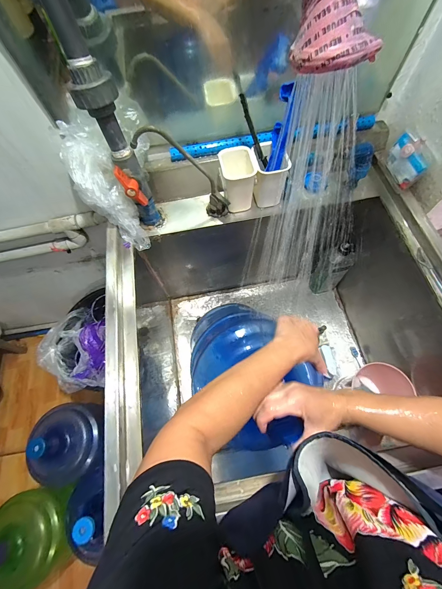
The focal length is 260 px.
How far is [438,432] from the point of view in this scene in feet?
1.05

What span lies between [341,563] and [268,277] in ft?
2.61

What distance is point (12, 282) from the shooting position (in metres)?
1.02

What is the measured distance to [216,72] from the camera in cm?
84.1

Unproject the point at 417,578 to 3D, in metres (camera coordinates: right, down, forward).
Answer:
(0.113, 0.164, 0.148)

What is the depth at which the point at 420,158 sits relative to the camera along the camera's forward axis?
541 mm

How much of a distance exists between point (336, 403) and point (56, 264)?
1.00m

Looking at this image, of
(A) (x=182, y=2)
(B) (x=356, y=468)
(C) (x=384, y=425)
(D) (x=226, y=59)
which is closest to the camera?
(B) (x=356, y=468)

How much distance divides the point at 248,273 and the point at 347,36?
0.76 m

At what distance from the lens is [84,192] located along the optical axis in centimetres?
50.3

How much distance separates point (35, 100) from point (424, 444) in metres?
0.83

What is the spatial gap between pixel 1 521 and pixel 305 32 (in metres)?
1.26

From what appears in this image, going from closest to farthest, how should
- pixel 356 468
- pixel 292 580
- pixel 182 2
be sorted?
pixel 292 580 → pixel 356 468 → pixel 182 2

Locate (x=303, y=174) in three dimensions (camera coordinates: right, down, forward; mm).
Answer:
(202, -295, 632)

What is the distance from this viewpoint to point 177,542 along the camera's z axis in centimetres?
18.6

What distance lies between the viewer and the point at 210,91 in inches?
24.39

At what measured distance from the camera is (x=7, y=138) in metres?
0.54

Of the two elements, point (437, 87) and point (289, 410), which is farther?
point (437, 87)

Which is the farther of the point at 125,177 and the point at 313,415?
the point at 125,177

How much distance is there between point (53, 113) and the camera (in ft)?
1.61

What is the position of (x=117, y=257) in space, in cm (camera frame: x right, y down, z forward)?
(-23.0, -8.2, 57.3)

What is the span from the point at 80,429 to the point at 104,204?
77.3 centimetres

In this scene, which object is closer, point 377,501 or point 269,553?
point 269,553
